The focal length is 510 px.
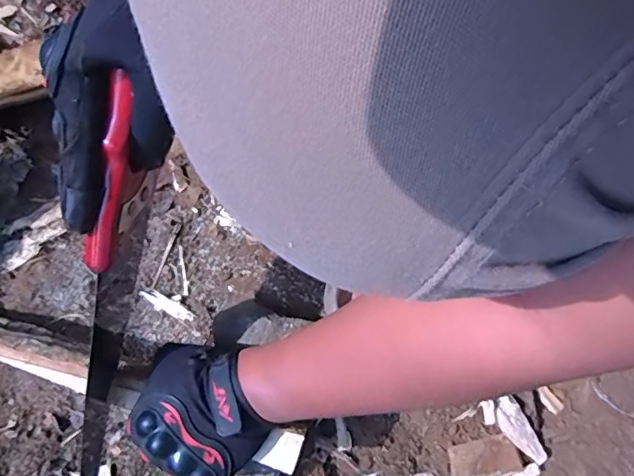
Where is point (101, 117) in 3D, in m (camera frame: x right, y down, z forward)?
(-0.131, -0.073, 0.307)

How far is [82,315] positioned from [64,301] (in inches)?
0.94

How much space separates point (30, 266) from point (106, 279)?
8.1 centimetres

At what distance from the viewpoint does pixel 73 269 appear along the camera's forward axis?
0.536 metres

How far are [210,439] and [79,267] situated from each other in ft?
0.829

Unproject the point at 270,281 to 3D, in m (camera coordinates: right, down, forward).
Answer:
(-0.050, 0.046, 0.542)

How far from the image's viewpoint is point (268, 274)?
0.543 meters

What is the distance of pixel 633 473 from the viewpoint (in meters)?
0.568

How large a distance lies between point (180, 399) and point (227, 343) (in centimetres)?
8.5

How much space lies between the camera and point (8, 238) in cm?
53.1

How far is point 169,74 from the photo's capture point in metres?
0.138

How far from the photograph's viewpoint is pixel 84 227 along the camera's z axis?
0.324 metres

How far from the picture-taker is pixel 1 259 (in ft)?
1.742

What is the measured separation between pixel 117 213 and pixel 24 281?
0.895 ft

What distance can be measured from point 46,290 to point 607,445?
2.046 feet

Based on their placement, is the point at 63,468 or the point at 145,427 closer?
the point at 145,427

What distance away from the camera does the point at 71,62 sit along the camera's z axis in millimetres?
285

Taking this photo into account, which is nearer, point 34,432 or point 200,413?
point 200,413

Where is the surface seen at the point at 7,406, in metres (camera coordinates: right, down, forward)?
(-0.342, 0.186, 0.556)

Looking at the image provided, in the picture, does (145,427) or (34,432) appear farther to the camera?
(34,432)

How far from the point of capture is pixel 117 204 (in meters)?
0.332
